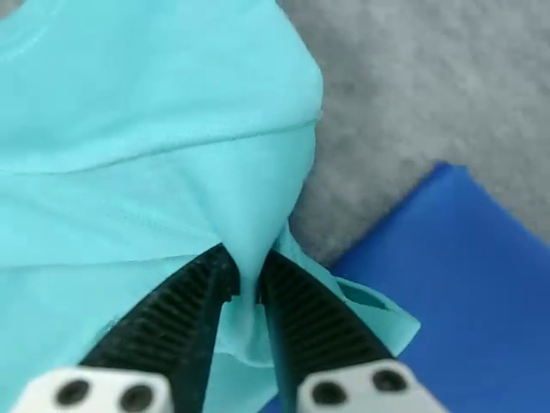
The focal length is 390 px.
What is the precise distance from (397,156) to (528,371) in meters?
0.129

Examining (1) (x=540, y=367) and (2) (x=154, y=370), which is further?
(1) (x=540, y=367)

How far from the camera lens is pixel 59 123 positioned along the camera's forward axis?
0.460ft

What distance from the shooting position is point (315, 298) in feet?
0.341

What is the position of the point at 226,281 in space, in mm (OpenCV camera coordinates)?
(-13, 25, 120)

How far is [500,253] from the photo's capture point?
165 mm

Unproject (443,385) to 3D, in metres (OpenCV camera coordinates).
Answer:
(0.088, 0.094, 0.198)

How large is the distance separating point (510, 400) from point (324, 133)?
0.171 metres

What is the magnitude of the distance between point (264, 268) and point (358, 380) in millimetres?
57

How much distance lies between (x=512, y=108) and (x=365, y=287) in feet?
0.311

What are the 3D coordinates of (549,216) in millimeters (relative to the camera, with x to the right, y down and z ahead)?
(127, 7, 177)

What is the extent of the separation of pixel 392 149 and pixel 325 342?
100mm

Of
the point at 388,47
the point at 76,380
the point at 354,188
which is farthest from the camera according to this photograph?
the point at 354,188

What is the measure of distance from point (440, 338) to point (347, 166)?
0.095 meters

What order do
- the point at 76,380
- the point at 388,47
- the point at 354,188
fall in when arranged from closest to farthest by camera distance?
1. the point at 76,380
2. the point at 388,47
3. the point at 354,188

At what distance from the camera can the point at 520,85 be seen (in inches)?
6.07

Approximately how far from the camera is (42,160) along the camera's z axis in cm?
14.2

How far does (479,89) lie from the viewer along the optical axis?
0.507 ft

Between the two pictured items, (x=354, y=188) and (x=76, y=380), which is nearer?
(x=76, y=380)

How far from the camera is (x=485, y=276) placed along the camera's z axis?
0.170 metres

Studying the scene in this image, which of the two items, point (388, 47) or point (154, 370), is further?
point (388, 47)

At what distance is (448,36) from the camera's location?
14.7 cm

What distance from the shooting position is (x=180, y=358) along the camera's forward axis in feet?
0.278
